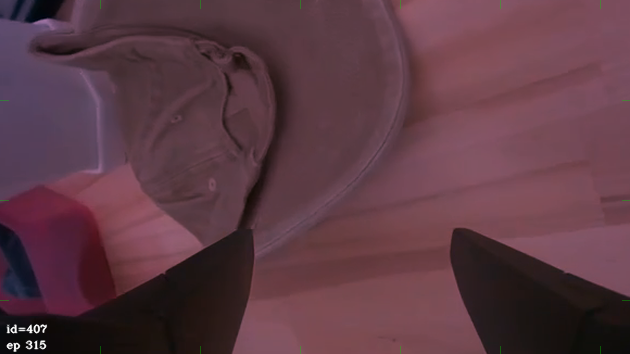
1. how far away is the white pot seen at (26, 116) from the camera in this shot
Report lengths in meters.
0.23 meters
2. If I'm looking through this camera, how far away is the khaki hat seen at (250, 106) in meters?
0.21 meters
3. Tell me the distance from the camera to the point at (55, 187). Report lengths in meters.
0.42 meters
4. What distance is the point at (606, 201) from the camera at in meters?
0.13 meters
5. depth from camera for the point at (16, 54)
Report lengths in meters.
0.23 meters
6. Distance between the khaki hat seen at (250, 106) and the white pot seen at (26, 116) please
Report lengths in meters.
0.15 meters
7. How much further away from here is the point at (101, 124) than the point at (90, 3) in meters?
0.09 meters
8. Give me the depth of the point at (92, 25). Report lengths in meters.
0.19 meters
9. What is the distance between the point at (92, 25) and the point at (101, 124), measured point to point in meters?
0.10 meters
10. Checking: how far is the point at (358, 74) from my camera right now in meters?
0.16 meters
